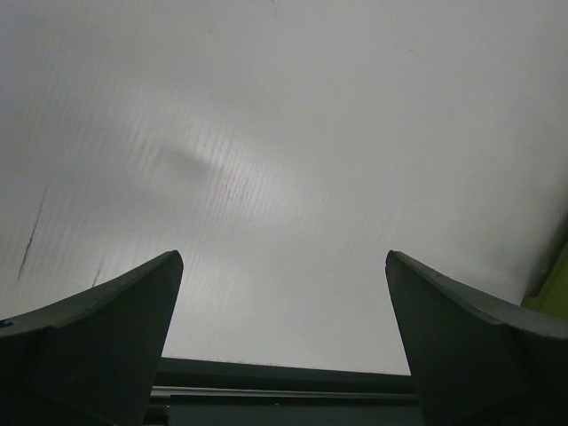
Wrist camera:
Query: distance the spot at (430,256) and the spot at (492,182)
(Unit: centimeters)
Result: 11.5 cm
Query: camera to the spot at (430,256) distance pls
(Unit: centimeters)
Result: 37.1 cm
Query: From this vantage point, how far off is the spot at (492,182) (centimeters)?
Result: 38.7 cm
Query: Taking depth into account, what's the distance between the spot at (321,287) and the spot at (276,116) (centimeters)?
Result: 15.4 cm
Query: distance camera the spot at (456,317)
(Unit: centimeters)
Result: 8.7 cm
Query: Tell me if the spot at (528,358) is beyond 11 cm from the camera.
Result: no
Query: Give me the direct distance from the spot at (456,317) to the spot at (437,286). (Unit: centimeters)
Result: 1.4 cm
